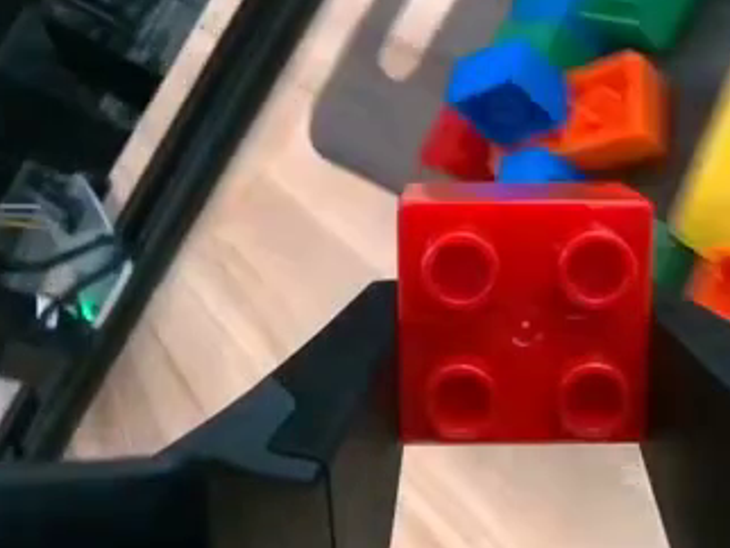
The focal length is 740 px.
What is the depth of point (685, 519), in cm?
8.1
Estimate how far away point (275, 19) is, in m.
0.51
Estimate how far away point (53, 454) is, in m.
0.50
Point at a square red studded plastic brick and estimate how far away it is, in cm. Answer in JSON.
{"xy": [524, 313], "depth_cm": 9.0}
